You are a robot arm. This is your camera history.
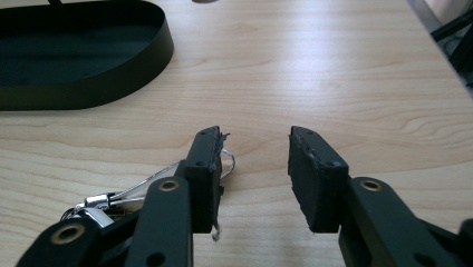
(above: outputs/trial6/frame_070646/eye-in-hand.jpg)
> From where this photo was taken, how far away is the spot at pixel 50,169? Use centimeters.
17.4
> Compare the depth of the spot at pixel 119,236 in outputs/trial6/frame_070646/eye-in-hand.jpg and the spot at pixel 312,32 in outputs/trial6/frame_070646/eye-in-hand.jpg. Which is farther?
spot at pixel 312,32 in outputs/trial6/frame_070646/eye-in-hand.jpg
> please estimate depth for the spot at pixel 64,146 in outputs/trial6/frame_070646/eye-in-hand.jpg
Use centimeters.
18.7
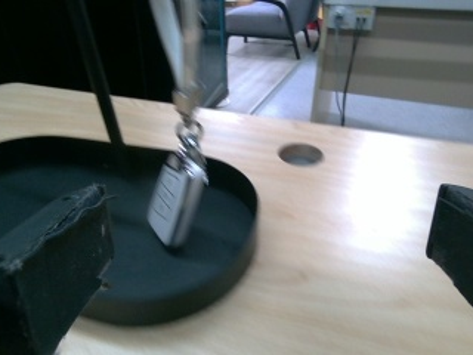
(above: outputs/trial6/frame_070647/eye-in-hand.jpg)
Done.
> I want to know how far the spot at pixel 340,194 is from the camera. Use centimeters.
29.5
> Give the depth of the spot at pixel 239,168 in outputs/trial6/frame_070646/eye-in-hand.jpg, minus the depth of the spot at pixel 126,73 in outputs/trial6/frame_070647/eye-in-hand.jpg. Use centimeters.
-128.0
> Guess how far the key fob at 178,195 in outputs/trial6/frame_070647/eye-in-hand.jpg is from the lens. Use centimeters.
21.6
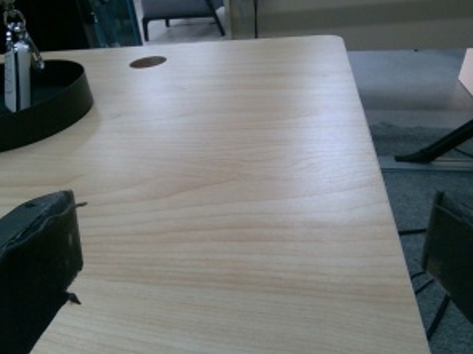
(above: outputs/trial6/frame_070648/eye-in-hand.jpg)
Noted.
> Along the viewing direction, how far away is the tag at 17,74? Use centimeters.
30.7
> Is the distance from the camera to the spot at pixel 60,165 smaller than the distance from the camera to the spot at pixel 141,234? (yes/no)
No
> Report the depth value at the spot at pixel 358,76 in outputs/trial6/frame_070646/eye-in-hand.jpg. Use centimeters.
20.7
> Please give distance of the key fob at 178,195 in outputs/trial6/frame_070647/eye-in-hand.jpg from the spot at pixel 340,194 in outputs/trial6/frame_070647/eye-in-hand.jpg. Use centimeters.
15.7
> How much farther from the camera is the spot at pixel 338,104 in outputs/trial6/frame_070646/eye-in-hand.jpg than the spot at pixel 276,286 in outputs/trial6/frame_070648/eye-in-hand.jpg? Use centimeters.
3.3
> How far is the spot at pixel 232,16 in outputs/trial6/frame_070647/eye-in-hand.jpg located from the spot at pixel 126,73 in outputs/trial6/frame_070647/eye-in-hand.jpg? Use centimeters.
215.8
